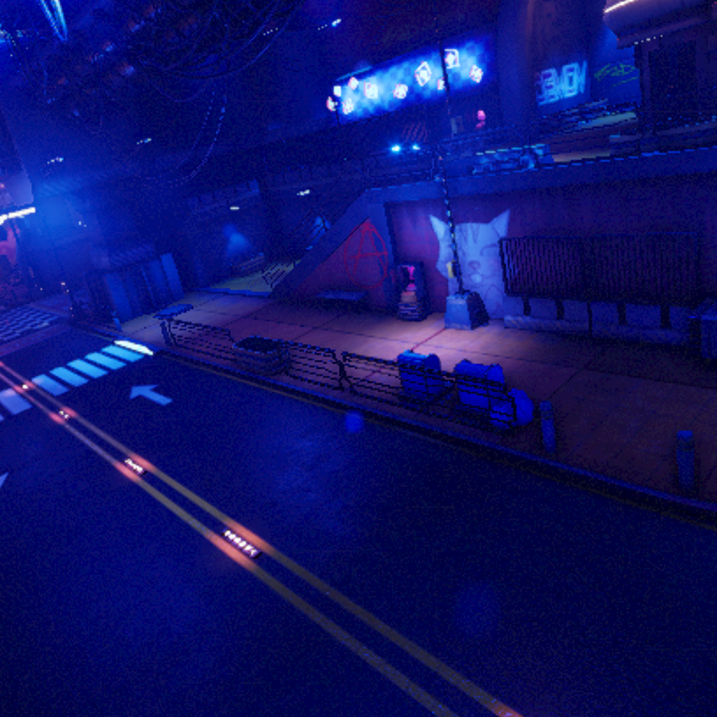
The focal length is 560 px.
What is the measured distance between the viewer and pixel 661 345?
15289 millimetres

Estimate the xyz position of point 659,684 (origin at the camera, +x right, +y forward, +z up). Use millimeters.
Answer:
(3530, 7681, -3857)

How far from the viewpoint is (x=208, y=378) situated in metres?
19.5

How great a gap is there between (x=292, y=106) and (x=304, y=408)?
25.4m

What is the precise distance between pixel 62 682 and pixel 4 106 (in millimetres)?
24525

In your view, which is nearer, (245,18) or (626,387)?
(626,387)

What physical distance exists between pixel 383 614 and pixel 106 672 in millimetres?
4481

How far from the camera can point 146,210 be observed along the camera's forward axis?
30.7 meters

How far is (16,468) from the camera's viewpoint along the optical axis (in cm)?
1582

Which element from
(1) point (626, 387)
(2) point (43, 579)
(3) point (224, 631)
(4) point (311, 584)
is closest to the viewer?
(3) point (224, 631)

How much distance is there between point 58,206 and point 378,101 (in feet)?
91.2

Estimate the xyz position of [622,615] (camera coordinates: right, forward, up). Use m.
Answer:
(3.53, 8.61, -3.46)

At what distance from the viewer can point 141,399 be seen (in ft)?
62.0

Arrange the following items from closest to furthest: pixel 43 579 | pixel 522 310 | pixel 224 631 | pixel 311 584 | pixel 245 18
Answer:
pixel 224 631, pixel 311 584, pixel 43 579, pixel 245 18, pixel 522 310

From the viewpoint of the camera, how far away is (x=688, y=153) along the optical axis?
1336 centimetres

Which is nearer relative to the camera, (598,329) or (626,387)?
(626,387)

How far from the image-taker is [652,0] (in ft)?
55.8

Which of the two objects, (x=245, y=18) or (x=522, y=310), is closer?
(x=245, y=18)

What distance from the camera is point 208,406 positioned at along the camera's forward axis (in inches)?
682

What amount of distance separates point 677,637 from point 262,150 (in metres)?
31.4

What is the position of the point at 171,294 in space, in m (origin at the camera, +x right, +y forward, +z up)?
(-10.68, 30.52, 3.70)

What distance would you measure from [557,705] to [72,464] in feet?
43.2

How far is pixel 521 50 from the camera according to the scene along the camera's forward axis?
26.5 metres
